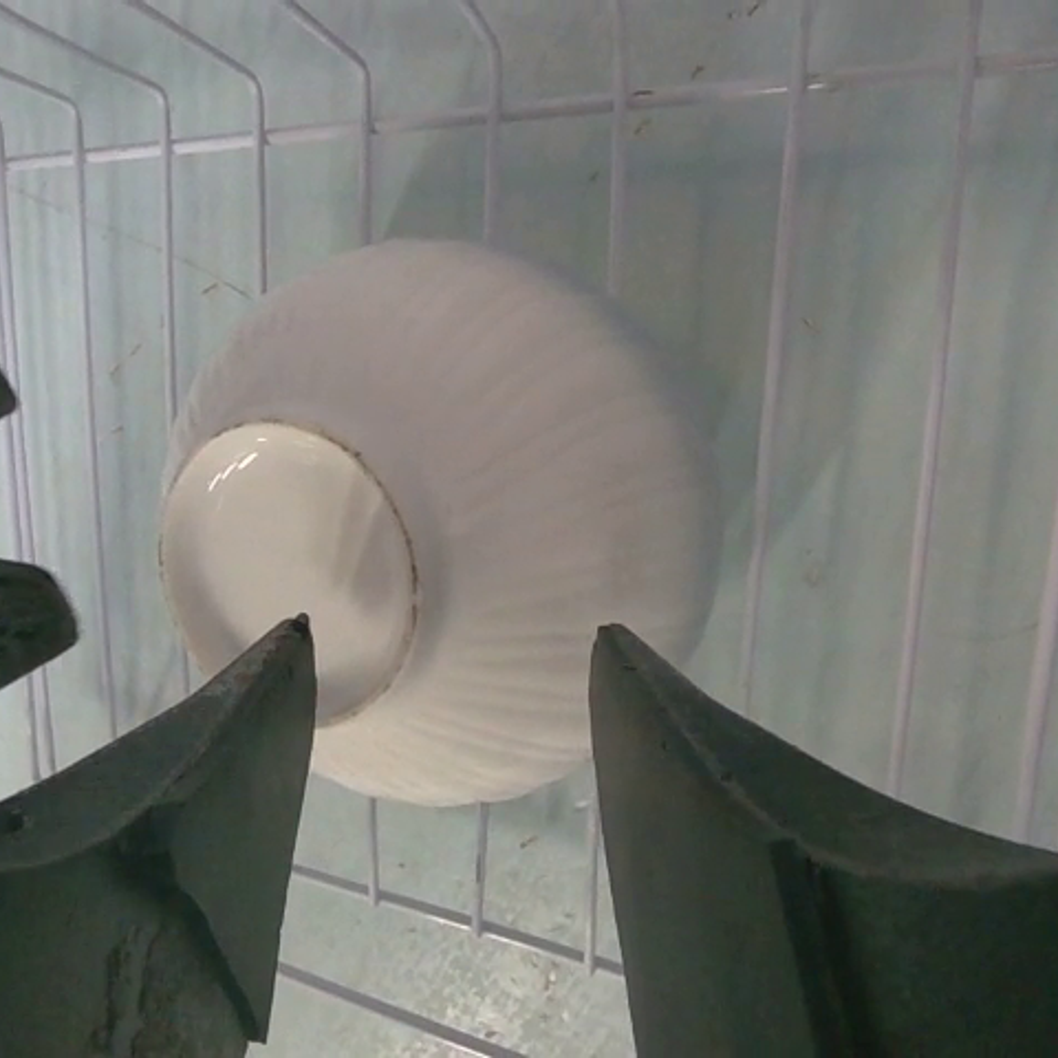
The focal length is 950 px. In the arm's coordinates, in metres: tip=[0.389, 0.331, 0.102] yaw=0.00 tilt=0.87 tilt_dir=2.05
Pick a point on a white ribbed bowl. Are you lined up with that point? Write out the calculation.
White ribbed bowl: pixel (441, 474)
Where the gripper would land if it went straight down: (449, 637)
Offset right in the image ≈ -0.001 m
Offset up in the image ≈ 0.026 m
Image right, in the arm's axes = (cos(yaw), sin(yaw)) = (cos(0.00), sin(0.00)) = (1.000, 0.000)
Image up, in the arm's axes = (-sin(yaw), cos(yaw)) = (0.000, 1.000)
Move = offset right · image right + offset up · image up = -0.001 · (1.000, 0.000) + 0.026 · (0.000, 1.000) = (-0.001, 0.026) m
Target = tip + move = (0.389, 0.331) + (-0.001, 0.026) = (0.388, 0.357) m
Length of the move = √((-0.001)² + 0.026²) = 0.026 m
Lined up (within 0.02 m)? 0.026 ≥ 0.02, so no
